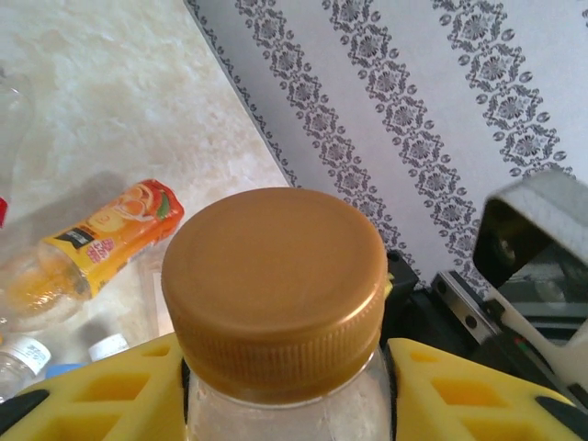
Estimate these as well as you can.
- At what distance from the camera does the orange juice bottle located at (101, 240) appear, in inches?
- 11.9in
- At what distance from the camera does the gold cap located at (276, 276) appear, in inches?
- 2.6in
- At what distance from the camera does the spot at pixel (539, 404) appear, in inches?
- 2.4in
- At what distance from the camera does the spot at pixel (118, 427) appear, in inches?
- 2.1in
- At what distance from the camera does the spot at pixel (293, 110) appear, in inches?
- 25.7in
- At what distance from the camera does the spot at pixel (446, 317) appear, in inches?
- 6.8in
